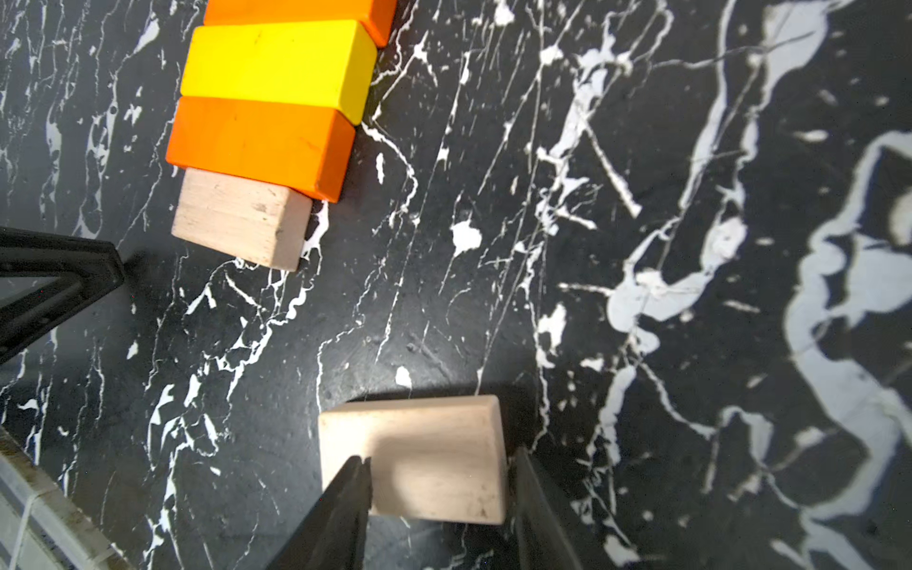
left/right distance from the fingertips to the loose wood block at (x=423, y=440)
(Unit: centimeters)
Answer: left 0.6
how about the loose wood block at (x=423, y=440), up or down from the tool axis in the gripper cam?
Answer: up
